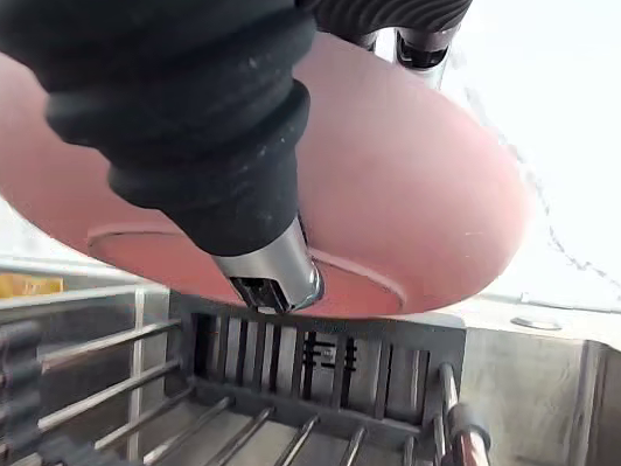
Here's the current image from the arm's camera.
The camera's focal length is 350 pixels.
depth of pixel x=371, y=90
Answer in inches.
about 2.7 in
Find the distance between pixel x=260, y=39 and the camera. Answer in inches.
about 1.8 in
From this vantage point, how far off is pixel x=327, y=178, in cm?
about 7.7 cm
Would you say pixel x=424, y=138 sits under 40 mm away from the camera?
no
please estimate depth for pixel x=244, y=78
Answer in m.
about 0.048 m
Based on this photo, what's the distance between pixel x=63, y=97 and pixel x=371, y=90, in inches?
about 2.0 in
